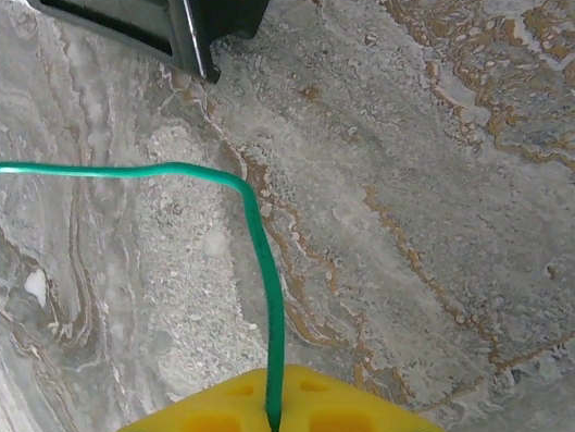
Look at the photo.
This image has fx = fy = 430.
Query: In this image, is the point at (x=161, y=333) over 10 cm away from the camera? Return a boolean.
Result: True
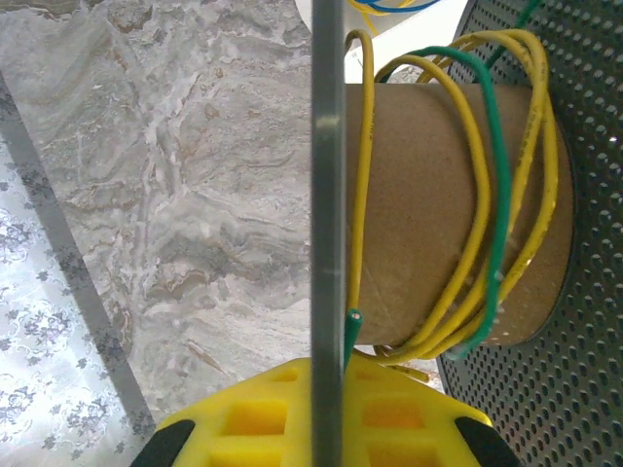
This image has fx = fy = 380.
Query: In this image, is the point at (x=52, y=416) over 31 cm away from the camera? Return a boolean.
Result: True
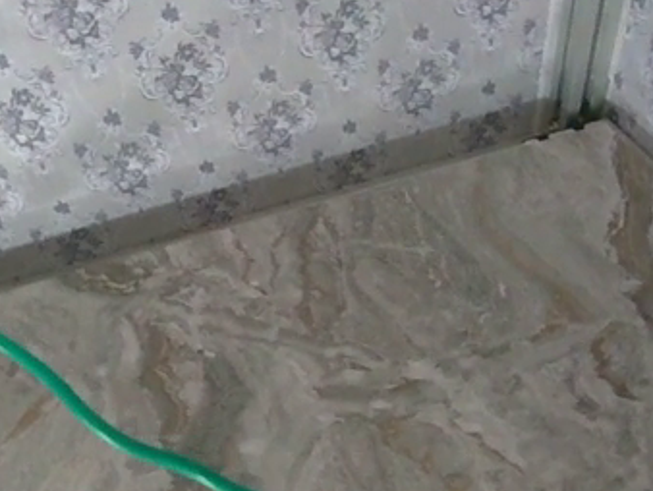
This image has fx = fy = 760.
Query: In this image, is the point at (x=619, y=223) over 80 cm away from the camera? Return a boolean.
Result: False
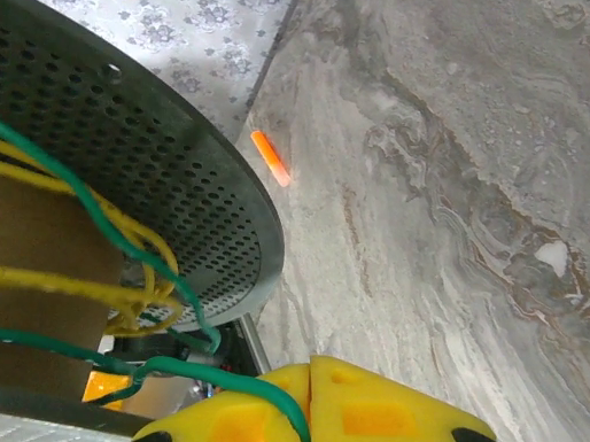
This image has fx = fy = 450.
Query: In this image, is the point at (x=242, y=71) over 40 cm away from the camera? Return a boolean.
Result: True
